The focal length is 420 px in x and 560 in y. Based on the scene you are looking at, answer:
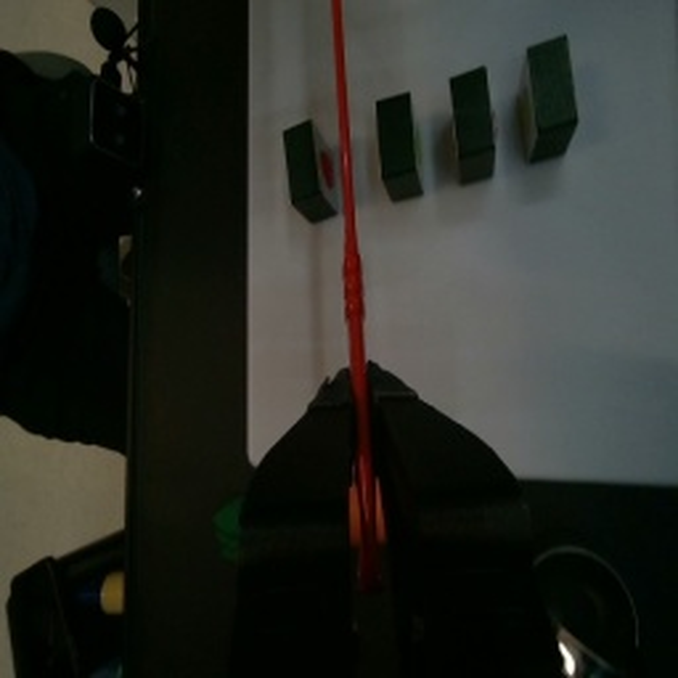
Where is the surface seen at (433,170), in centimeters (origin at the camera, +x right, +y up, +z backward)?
(6.1, 8.4, -27.6)

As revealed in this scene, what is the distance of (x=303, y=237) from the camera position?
304 mm

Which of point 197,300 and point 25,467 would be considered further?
point 25,467

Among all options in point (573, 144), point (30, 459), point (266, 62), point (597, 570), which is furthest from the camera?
point (30, 459)

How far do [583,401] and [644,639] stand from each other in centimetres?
9.9

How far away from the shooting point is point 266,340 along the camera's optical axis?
30.8cm

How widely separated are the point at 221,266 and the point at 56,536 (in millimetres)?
1075

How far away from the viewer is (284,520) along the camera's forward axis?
72 millimetres

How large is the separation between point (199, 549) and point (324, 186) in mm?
222

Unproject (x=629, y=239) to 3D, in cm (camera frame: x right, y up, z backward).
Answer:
(16.6, 4.3, -23.7)

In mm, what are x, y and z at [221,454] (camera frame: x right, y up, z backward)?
(-91, -65, -314)

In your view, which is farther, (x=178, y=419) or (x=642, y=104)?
(x=178, y=419)

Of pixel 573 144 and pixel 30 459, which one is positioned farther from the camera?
pixel 30 459

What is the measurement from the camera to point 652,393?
229mm

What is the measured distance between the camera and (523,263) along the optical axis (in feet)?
0.835

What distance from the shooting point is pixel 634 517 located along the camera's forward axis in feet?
0.747

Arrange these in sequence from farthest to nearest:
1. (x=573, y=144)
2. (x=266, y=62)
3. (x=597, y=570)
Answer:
1. (x=266, y=62)
2. (x=573, y=144)
3. (x=597, y=570)

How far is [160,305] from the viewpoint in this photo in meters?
0.342

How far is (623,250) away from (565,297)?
37 mm

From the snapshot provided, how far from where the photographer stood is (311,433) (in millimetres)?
95

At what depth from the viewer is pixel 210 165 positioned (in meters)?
0.335

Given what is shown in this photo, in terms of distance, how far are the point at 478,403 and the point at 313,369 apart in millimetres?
112

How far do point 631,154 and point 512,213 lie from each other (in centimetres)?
6.9
